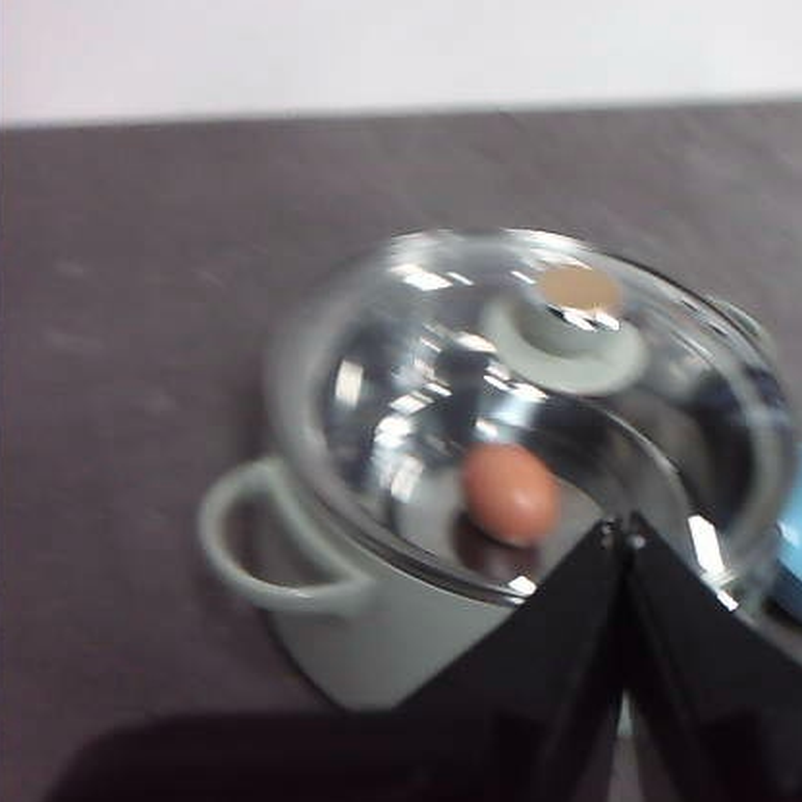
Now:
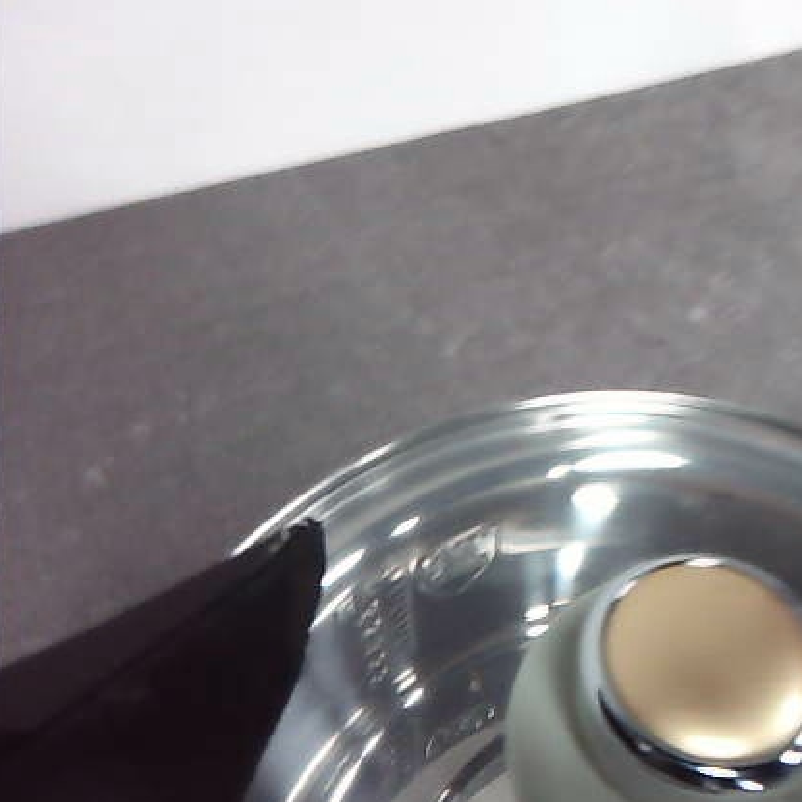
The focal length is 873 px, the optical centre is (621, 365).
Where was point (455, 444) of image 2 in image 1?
[465, 248]
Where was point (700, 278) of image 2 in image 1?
[640, 236]
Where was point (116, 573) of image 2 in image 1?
[221, 333]
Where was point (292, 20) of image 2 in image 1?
[377, 5]
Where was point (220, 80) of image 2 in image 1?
[318, 38]
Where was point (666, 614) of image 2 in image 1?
[559, 278]
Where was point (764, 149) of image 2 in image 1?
[708, 161]
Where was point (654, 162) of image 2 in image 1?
[624, 155]
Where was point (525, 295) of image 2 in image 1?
[512, 224]
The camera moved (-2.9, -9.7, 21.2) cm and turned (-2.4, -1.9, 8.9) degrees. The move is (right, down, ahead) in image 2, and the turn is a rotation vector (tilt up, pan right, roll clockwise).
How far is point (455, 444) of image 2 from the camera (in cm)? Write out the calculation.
Same point in image 1: (465, 248)
Lens distortion: small
Without the rotation = (465, 248) rotated by (2.4, 1.9, -8.9) degrees = (475, 235)
Shift in y = 235 - 444 = -209 px
Pixels from centre = 235 - 365 = -130 px
Depth = (focal length * move down - pixels from centre * move ahead) / shift = (873 * (-9.7) - (-130) * 21.2) / (-209) = (-8468.1 - (-2756)) / (-209) = -5712.1 / (-209) = 27.3 cm
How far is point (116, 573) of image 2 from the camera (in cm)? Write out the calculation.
Same point in image 1: (221, 333)
Lens distortion: small
Without the rotation = (221, 333) rotated by (2.4, 1.9, -8.9) degrees = (252, 356)
Shift in y = 356 - 573 = -217 px
Pixels from centre = 356 - 365 = -9 px
Depth = (focal length * move down - pixels from centre * move ahead) / shift = (873 * (-9.7) - (-9) * 21.2) / (-217) = (-8468.1 - (-190.8)) / (-217) = -8277.3 / (-217) = 38.1 cm
